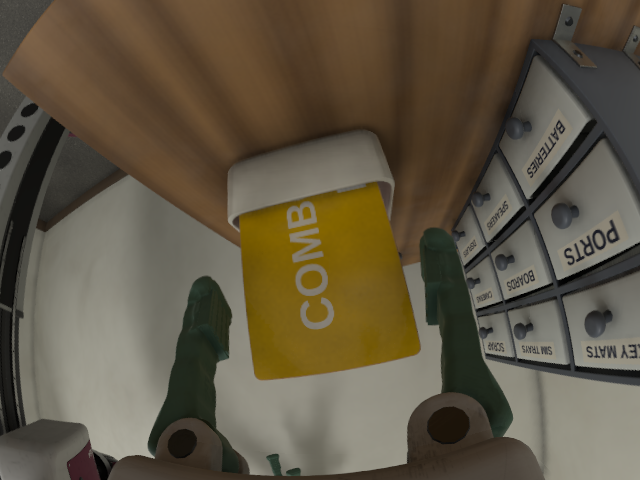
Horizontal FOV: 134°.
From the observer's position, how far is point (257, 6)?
0.281ft

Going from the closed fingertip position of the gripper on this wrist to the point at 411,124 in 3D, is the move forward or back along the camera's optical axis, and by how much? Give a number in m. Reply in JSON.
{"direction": "forward", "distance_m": 0.040}

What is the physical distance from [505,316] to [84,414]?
1.574 meters

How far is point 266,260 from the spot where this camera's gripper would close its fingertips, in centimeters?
3.5

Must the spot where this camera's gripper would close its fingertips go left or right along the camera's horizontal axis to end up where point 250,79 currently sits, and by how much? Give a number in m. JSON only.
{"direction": "left", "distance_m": 0.036}

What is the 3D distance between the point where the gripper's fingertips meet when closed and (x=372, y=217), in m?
0.046

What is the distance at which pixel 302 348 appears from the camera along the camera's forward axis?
13.2 cm

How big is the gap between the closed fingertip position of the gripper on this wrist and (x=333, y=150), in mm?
82

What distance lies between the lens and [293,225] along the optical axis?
157 mm

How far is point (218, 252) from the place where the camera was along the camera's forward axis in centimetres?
81.4

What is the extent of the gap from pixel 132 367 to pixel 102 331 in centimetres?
25.8

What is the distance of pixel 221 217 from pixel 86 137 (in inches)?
5.85

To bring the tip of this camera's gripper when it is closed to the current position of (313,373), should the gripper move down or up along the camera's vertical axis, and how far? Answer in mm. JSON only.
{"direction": "down", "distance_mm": 49}

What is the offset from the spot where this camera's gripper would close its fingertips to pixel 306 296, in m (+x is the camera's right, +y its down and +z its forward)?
(-0.006, 0.011, 0.007)

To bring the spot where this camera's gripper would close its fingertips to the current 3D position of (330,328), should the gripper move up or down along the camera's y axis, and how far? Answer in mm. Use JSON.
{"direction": "down", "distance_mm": 26}

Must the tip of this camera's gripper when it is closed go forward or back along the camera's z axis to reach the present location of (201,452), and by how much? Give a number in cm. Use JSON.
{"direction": "back", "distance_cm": 8.7}

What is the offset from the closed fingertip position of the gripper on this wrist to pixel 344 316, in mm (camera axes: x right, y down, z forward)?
(13, 20, 0)

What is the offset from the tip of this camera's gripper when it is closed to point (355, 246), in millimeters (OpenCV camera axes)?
(20, -15, 12)

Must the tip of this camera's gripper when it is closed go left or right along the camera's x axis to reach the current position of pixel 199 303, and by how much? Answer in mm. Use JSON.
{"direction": "left", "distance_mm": 55}

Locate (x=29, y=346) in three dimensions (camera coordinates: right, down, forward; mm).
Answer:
(-1919, 703, 957)
